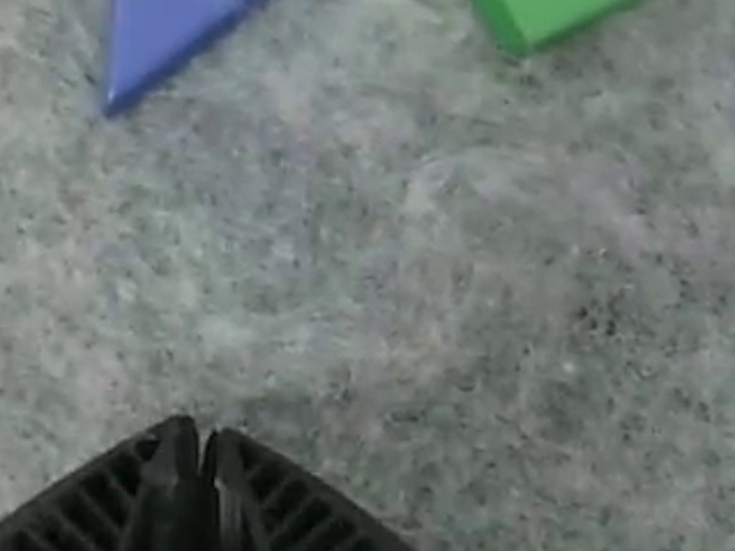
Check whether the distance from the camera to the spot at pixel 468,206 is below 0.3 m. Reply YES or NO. YES
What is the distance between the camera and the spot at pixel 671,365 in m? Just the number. 0.172
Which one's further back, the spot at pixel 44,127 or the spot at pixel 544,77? spot at pixel 544,77
